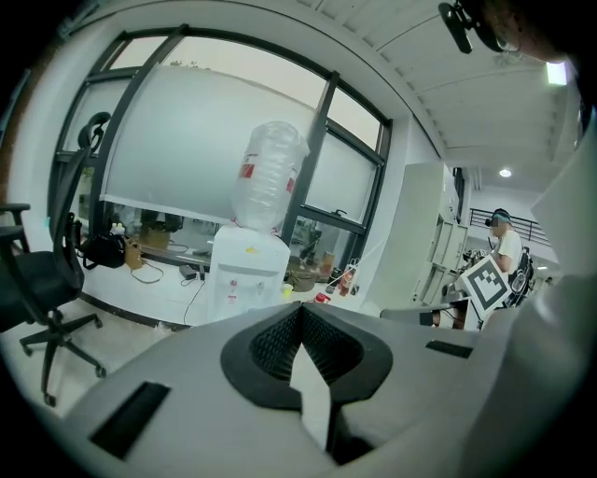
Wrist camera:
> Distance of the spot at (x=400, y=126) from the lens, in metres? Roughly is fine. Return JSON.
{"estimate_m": 1.3}
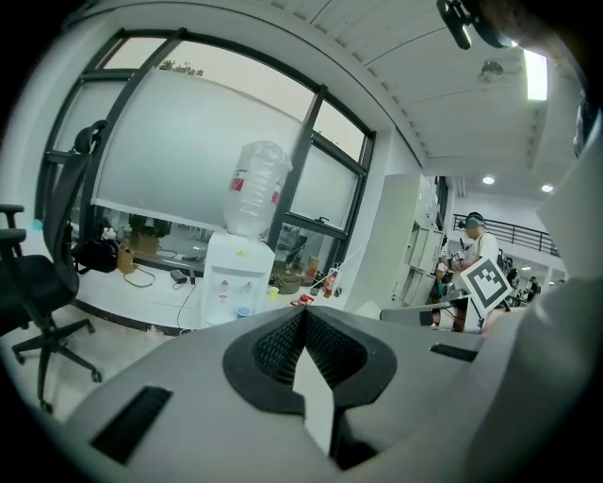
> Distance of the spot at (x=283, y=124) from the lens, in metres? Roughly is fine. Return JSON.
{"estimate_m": 1.1}
